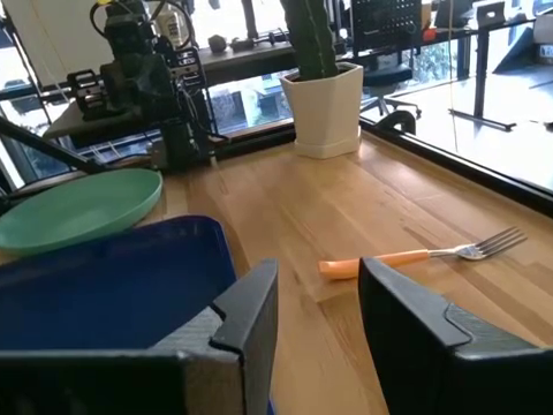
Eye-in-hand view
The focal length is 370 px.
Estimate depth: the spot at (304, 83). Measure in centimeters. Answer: 60.7
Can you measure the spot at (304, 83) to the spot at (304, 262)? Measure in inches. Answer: 12.9
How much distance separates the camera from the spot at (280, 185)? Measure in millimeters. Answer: 606
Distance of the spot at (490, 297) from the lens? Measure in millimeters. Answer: 315
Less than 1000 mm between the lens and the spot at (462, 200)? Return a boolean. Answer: true
